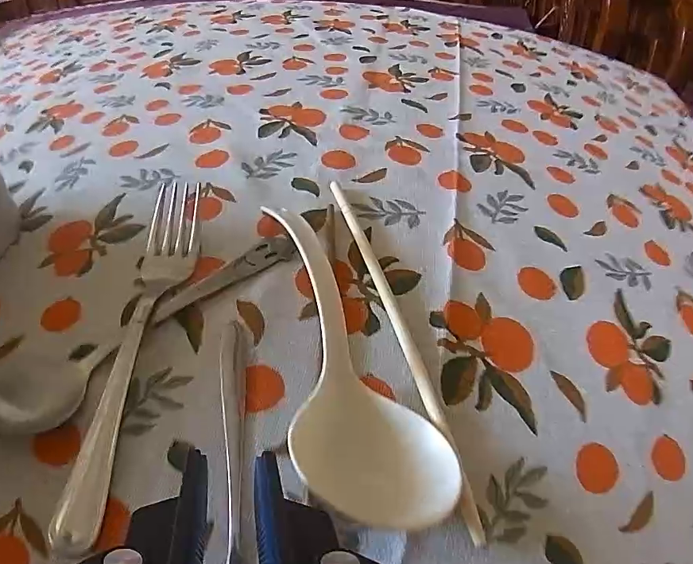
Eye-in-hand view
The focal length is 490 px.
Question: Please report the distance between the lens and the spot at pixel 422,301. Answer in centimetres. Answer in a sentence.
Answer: From the lens, the spot at pixel 422,301 is about 21.5 cm away.

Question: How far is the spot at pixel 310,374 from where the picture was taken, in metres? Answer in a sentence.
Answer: The range from the camera to the spot at pixel 310,374 is 0.185 m.

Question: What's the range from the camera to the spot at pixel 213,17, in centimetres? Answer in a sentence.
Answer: Seen from the camera, the spot at pixel 213,17 lies at a depth of 53.4 cm.

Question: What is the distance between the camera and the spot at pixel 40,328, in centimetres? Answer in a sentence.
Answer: The distance from the camera to the spot at pixel 40,328 is 19.1 cm.

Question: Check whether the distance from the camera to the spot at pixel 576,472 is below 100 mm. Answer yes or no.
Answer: No

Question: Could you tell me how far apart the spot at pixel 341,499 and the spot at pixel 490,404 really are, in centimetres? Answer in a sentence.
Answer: Measured point to point, the spot at pixel 341,499 and the spot at pixel 490,404 are 7.6 cm apart.

